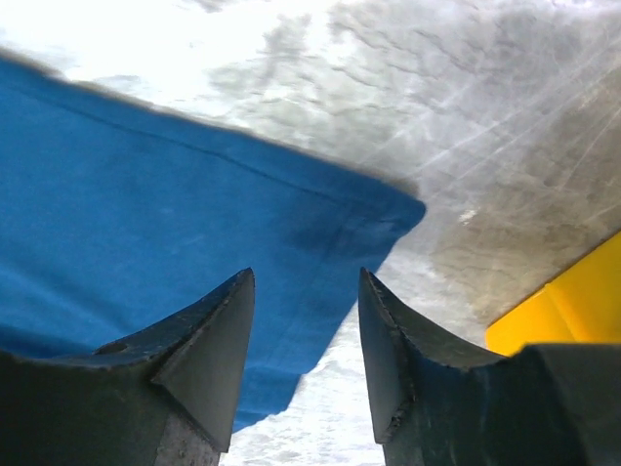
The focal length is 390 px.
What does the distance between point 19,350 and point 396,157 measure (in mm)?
241

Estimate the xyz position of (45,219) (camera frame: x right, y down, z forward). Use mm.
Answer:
(-117, -6, 170)

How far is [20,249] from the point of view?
183mm

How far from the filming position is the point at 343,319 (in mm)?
203

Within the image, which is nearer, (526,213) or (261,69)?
(261,69)

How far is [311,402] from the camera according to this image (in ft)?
0.852

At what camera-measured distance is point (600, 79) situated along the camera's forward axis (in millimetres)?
121

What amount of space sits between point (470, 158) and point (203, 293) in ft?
0.452

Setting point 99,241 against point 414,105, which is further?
point 99,241

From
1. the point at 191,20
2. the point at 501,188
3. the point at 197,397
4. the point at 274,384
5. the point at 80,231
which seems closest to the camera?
the point at 197,397

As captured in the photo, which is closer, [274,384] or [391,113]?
[391,113]

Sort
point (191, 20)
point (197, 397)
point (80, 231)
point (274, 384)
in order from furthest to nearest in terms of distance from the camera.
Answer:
1. point (274, 384)
2. point (80, 231)
3. point (191, 20)
4. point (197, 397)

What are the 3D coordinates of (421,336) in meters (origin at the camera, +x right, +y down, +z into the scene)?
(0.024, 0.023, 0.083)

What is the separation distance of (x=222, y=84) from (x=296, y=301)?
0.359 ft

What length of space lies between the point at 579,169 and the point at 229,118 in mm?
131

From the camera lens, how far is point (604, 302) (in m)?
0.143

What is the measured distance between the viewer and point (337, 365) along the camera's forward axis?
231mm

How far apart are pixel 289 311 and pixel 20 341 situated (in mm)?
162

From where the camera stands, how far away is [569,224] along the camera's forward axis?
157mm

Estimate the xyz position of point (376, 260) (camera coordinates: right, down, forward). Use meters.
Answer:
(0.030, 0.012, 0.175)

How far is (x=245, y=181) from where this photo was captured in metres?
0.152

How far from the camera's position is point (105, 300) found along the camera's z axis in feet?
0.661

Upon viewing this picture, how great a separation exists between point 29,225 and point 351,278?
0.486 feet
